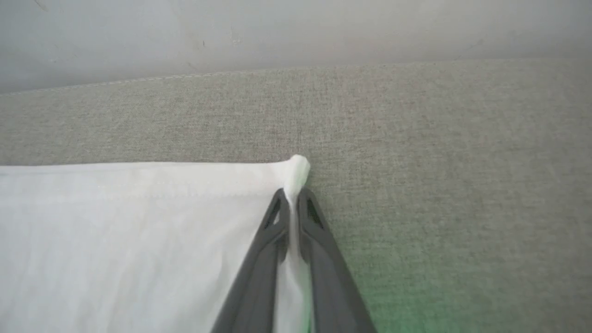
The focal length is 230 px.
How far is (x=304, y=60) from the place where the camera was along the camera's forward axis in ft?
0.789

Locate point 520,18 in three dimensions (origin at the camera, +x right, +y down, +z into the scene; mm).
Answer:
(199, -128, 186)

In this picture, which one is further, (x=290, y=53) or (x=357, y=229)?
(x=290, y=53)

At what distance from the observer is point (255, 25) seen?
20.1 cm

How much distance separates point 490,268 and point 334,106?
10.1cm

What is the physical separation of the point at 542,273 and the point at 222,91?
179 millimetres

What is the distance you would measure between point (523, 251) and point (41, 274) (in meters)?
0.216

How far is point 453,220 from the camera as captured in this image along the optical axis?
93 millimetres

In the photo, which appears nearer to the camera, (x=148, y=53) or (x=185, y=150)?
(x=185, y=150)

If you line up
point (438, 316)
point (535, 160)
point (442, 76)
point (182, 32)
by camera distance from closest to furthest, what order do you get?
point (438, 316) → point (535, 160) → point (442, 76) → point (182, 32)

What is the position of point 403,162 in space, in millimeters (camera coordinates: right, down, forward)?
(51, -1, 106)

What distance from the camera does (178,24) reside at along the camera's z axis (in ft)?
0.647

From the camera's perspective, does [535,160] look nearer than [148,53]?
Yes

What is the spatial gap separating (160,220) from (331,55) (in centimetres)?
21.3

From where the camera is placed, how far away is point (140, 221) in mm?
112

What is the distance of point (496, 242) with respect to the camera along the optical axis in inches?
3.53

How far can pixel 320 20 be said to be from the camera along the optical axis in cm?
19.5

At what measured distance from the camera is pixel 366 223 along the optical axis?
0.311ft

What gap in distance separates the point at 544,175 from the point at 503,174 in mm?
20

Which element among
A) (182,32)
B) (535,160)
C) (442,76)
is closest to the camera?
(535,160)

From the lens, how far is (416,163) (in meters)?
0.105

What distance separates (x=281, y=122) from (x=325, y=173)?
0.129 feet

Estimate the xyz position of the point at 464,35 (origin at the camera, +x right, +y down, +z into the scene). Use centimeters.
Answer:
(16.0, -12.1, 20.8)
